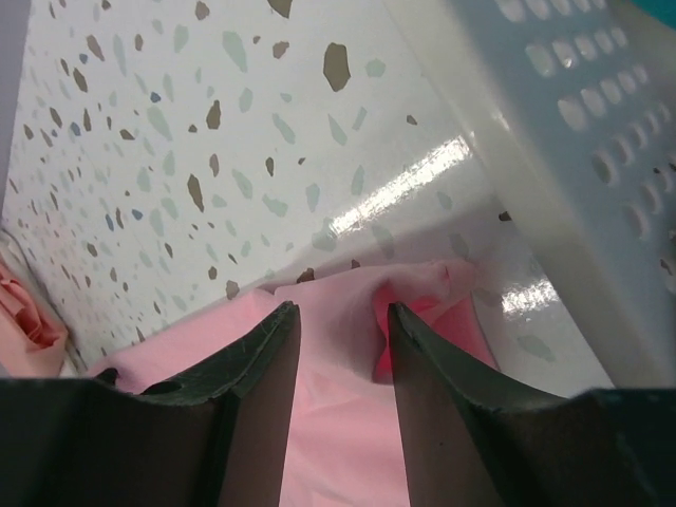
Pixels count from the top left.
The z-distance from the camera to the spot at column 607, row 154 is 3.1 inches.
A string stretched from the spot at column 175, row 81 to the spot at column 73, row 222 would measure 10.3 inches.
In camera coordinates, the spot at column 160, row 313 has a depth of 14.9 inches.
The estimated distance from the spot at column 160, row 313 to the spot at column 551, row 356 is 13.0 inches.
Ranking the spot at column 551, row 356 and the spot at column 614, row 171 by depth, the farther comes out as the spot at column 551, row 356.
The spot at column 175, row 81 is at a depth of 9.6 inches.
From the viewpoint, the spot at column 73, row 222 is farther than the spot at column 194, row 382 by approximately 13.6 inches.
